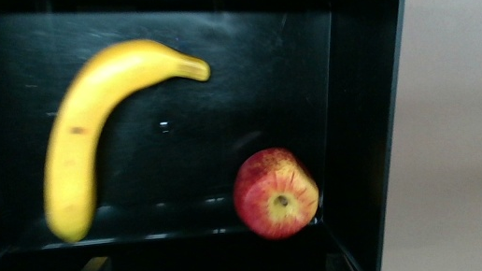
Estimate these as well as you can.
- If this photo were mirrored left-to-right, would the red-and-yellow speckled apple then appear to the right of the banana?
- No
- A person stands opposite the camera, facing it. Is 'reach right from the banana' the right advice for getting the red-and-yellow speckled apple?
- No
